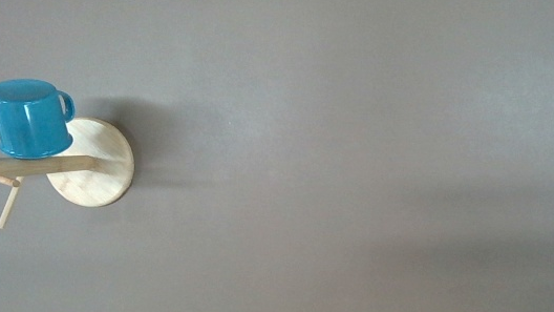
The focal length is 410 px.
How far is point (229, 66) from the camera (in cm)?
58.1
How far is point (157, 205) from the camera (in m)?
0.613
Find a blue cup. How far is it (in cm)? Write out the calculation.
Location: (29, 113)
Edge pixels: (25, 78), (43, 156)
Size in pixels = √((43 - 25)² + (156 - 78)²) = 80 px
Actual size ≈ 9.0 cm
Distance = focal length × actual size / size in pixels = 410 × 9.0 / 80 = 46.1 cm
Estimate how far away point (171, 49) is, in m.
0.580
